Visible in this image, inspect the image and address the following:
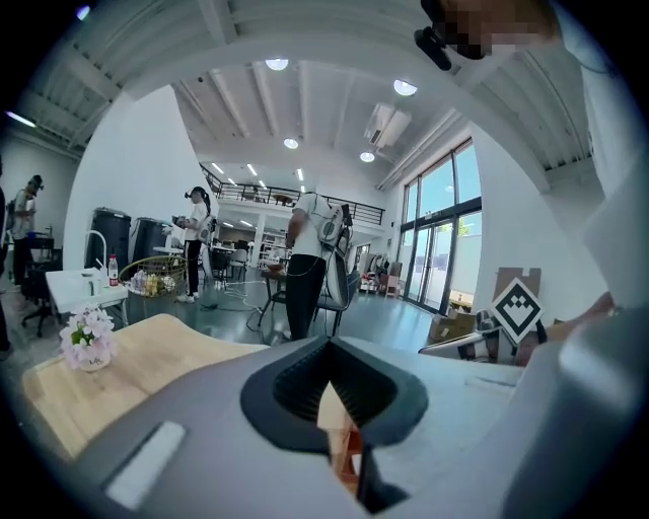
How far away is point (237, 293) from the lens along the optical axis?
2.49 meters

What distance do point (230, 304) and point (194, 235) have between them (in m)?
1.06

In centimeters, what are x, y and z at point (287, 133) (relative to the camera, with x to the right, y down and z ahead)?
(-162.9, -541.5, 525.3)

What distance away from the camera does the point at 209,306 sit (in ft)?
5.52

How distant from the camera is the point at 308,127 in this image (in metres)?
4.77

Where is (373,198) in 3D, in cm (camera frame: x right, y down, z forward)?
(203.1, -271.5, 613.2)

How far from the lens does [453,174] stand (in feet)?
9.61

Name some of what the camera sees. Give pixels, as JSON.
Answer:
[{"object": "table", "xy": [152, 367]}]

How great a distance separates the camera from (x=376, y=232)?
5963 millimetres

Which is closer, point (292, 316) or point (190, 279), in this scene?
point (292, 316)

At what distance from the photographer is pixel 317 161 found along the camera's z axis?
583.7 centimetres

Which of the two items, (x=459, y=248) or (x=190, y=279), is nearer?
(x=190, y=279)

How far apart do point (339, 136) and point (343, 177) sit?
5.519ft

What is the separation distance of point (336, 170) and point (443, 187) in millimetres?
4195

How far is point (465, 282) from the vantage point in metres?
2.56

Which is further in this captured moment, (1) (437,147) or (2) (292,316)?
(1) (437,147)

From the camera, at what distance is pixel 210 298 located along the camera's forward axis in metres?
1.94

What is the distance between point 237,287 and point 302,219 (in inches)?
98.93
